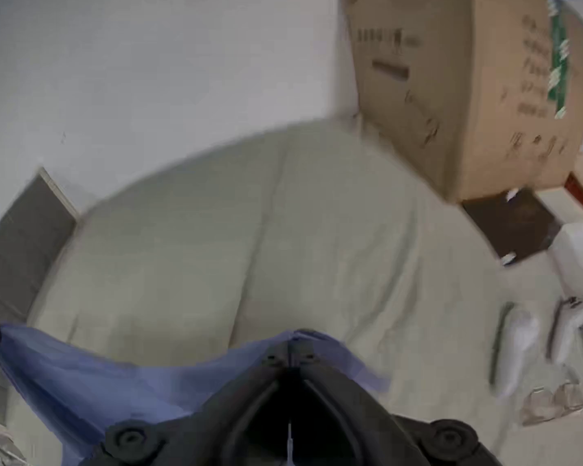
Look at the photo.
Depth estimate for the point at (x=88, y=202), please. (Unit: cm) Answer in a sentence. Its depth is about 90.7 cm.
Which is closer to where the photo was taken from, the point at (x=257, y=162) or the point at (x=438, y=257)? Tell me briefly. the point at (x=438, y=257)
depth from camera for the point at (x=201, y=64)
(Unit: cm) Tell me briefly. Roughly 64.1 cm from the viewpoint.
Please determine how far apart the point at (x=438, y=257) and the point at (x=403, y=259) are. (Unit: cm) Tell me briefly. Looks like 6.2 cm.
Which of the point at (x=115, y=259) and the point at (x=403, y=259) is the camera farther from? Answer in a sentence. That's the point at (x=115, y=259).
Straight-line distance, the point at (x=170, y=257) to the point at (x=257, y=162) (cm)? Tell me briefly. Around 39.1 cm.
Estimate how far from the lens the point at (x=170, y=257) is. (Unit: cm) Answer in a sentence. Its depth is about 49.4 cm.
